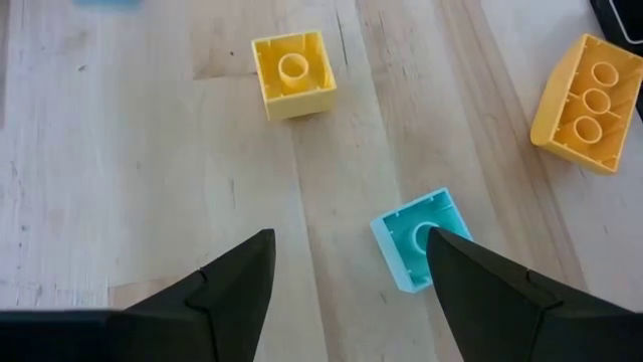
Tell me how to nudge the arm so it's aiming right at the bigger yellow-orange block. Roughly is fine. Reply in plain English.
Getting the TCP in line with the bigger yellow-orange block takes 11 centimetres to the right and 4 centimetres up.
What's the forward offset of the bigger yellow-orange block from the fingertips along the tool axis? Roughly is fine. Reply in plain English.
Only counting the approach direction, the bigger yellow-orange block is forward of the fingertip plane by 6 centimetres.
